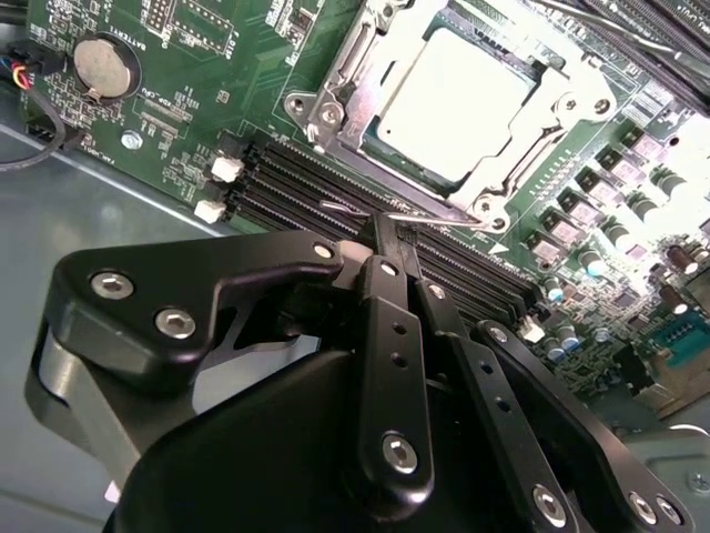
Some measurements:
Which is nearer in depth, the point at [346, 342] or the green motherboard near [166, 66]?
point at [346, 342]
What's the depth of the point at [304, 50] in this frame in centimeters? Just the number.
15.1
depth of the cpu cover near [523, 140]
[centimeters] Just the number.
15.7
